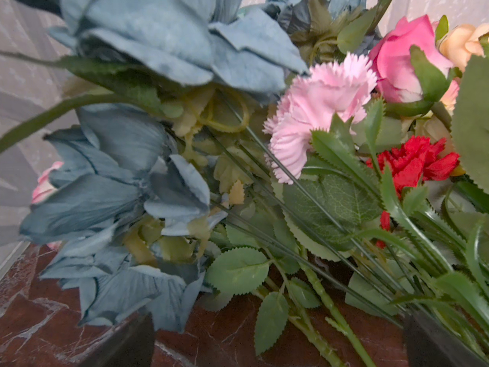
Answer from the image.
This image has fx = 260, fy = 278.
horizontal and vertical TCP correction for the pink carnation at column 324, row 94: 2.1 centimeters right / 6.8 centimeters up
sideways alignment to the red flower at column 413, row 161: 7.2 centimeters right
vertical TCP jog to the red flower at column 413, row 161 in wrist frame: 3.5 centimeters up
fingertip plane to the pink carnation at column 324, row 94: 5.9 centimeters
